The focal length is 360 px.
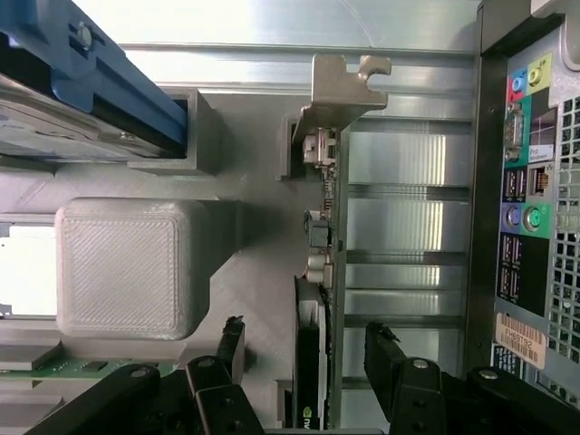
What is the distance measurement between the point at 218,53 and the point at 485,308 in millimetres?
214

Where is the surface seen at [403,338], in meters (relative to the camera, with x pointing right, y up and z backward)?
(0.071, -0.073, -0.222)

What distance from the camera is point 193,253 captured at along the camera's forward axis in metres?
0.072

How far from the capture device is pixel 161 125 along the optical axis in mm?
142

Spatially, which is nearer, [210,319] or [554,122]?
[554,122]

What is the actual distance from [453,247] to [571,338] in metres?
0.078

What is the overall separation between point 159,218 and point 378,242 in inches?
6.68

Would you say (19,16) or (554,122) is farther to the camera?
(554,122)

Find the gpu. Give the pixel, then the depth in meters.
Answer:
(322,300), 0.139 meters

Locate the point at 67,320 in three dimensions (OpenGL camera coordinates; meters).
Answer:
(-0.044, -0.019, -0.070)

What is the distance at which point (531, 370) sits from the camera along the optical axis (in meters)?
0.175

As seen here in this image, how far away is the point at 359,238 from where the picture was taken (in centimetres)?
21.8

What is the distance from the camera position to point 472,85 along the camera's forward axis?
206mm

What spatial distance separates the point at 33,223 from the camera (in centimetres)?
19.5

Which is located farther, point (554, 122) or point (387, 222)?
point (387, 222)

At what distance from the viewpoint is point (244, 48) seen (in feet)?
0.687

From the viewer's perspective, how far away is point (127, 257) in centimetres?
6.8

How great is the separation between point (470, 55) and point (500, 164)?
70 millimetres
